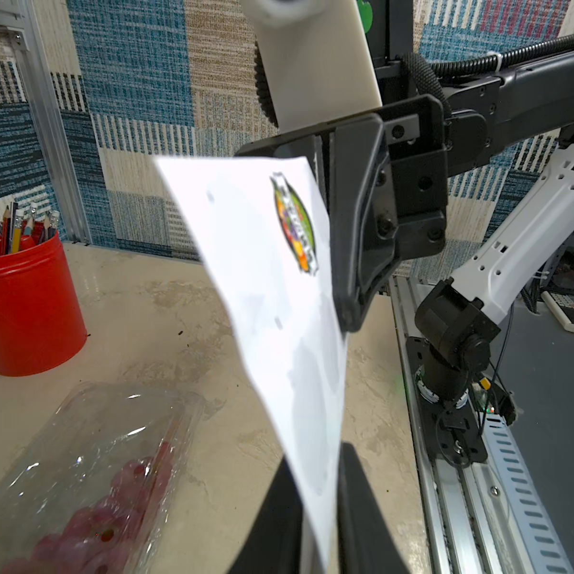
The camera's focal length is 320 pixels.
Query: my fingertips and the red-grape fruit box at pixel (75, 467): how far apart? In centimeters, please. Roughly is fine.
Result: 36 cm.
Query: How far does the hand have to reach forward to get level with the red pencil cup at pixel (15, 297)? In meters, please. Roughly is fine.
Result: 0.25 m.
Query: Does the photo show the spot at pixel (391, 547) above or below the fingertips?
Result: Below.
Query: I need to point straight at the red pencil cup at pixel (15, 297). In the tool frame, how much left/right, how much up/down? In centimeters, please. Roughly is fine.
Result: Left by 35 cm and down by 9 cm.
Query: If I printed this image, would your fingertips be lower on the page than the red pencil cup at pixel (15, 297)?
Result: Yes.
